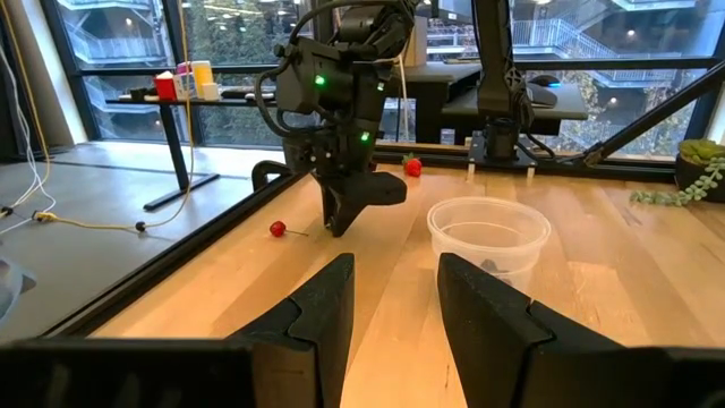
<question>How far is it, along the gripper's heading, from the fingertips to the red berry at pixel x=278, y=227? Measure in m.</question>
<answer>0.352 metres</answer>
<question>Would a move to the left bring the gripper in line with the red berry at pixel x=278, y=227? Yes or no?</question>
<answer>yes</answer>
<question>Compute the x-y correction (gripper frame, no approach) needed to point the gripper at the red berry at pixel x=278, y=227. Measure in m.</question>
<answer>0.127 metres left, then 0.135 metres down</answer>
